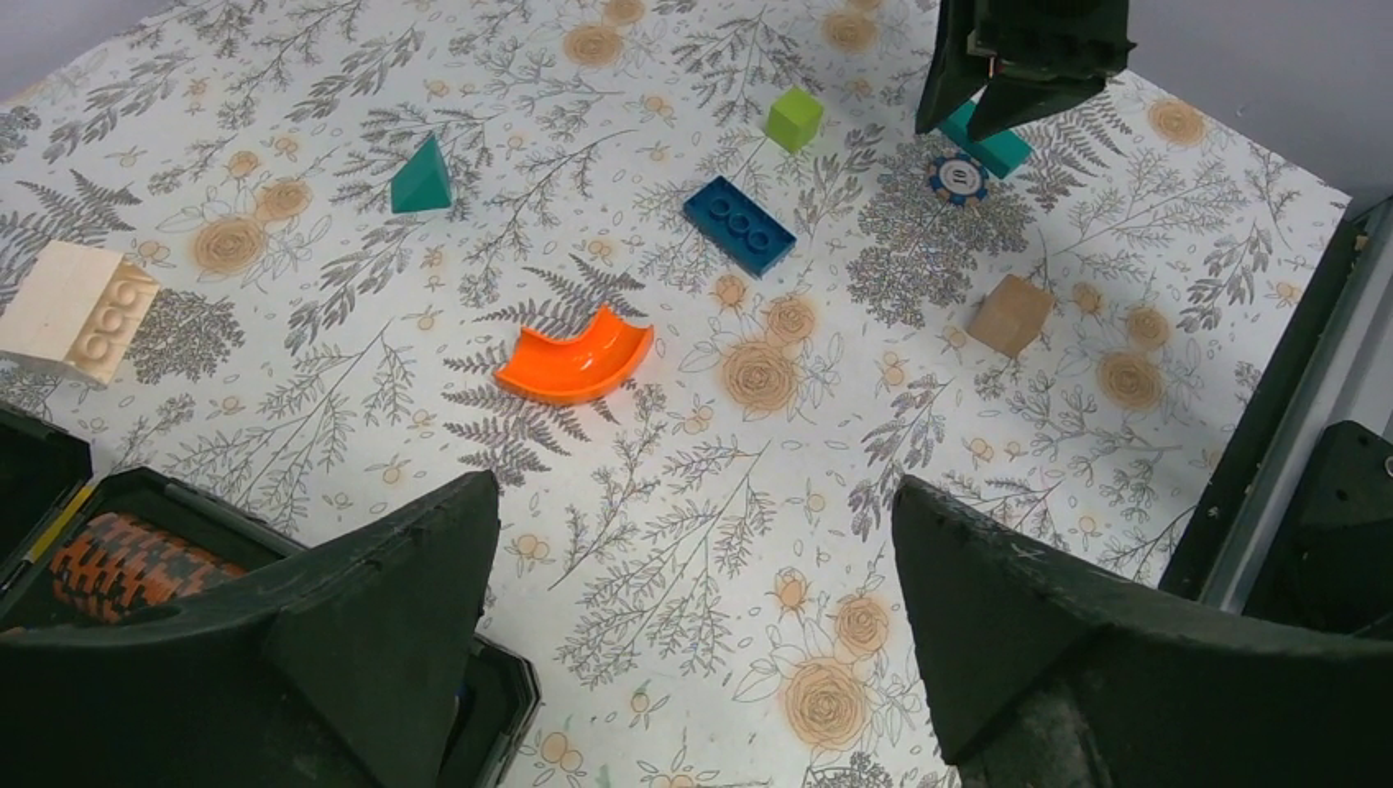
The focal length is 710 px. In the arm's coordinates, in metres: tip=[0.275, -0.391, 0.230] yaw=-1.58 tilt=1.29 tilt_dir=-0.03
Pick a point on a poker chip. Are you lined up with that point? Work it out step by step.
Poker chip: at (955, 173)
Where the gripper would land if lowered straight down: (659, 619)
Error right in the image ≈ 0.183 m
Error up in the image ≈ 0.279 m
Image right, in the arm's axes = (cos(yaw), sin(yaw)) = (cos(-1.58), sin(-1.58)) = (-0.009, -1.000)
Image up, in the arm's axes = (-sin(yaw), cos(yaw)) = (1.000, -0.009)
Move = error right × image right + error up × image up = 0.183 × (-0.009, -1.000) + 0.279 × (1.000, -0.009) = (0.277, -0.186) m
Target = tip + move = (0.275, -0.391) + (0.277, -0.186) = (0.552, -0.577) m
Length of the move = √(0.277² + (-0.186)²) = 0.334 m
Lined up (within 0.02 m)? 0.334 ≥ 0.02, so no
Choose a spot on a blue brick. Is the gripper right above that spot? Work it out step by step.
Blue brick: at (723, 212)
Where the gripper would land if lowered straight down: (659, 619)
Error right in the image ≈ 0.032 m
Error up in the image ≈ 0.231 m
Image right, in the arm's axes = (cos(yaw), sin(yaw)) = (cos(-1.58), sin(-1.58)) = (-0.009, -1.000)
Image up, in the arm's axes = (-sin(yaw), cos(yaw)) = (1.000, -0.009)
Move = error right × image right + error up × image up = 0.032 × (-0.009, -1.000) + 0.231 × (1.000, -0.009) = (0.231, -0.034) m
Target = tip + move = (0.275, -0.391) + (0.231, -0.034) = (0.506, -0.425) m
Length of the move = √(0.231² + (-0.034)²) = 0.233 m
Lined up (within 0.02 m)? 0.233 ≥ 0.02, so no
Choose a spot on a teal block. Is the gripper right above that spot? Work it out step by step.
Teal block: at (422, 176)
Where the gripper would land if lowered straight down: (659, 619)
Error right in the image ≈ -0.144 m
Error up in the image ≈ 0.240 m
Image right, in the arm's axes = (cos(yaw), sin(yaw)) = (cos(-1.58), sin(-1.58)) = (-0.009, -1.000)
Image up, in the arm's axes = (-sin(yaw), cos(yaw)) = (1.000, -0.009)
Move = error right × image right + error up × image up = -0.144 × (-0.009, -1.000) + 0.240 × (1.000, -0.009) = (0.241, 0.142) m
Target = tip + move = (0.275, -0.391) + (0.241, 0.142) = (0.516, -0.249) m
Length of the move = √(0.241² + 0.142²) = 0.280 m
Lined up (within 0.02 m)? 0.280 ≥ 0.02, so no
